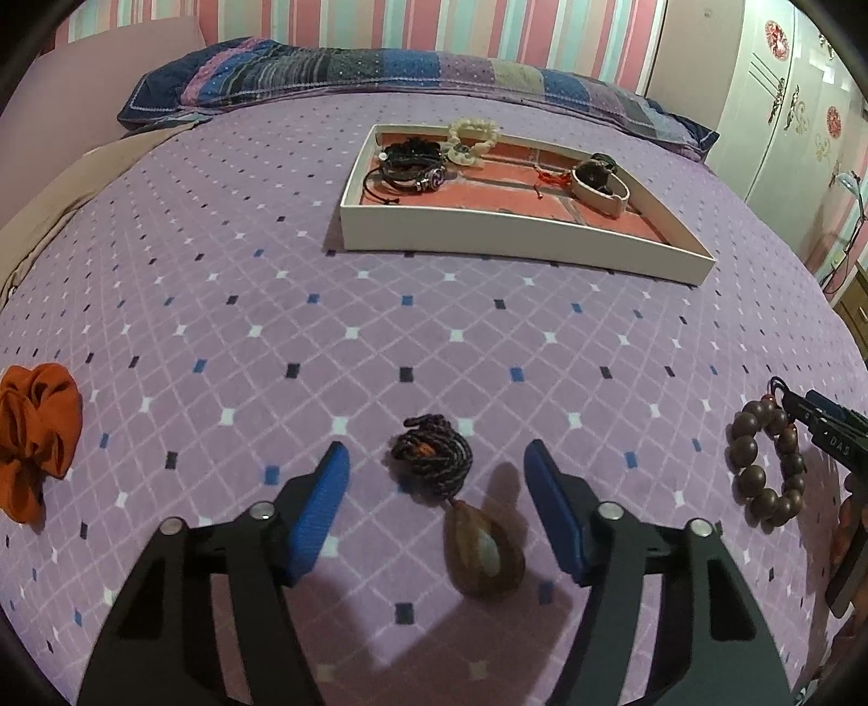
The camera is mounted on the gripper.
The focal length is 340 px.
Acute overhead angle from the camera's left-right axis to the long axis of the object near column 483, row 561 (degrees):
63
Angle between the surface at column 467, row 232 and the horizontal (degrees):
88
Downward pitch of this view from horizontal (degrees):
51
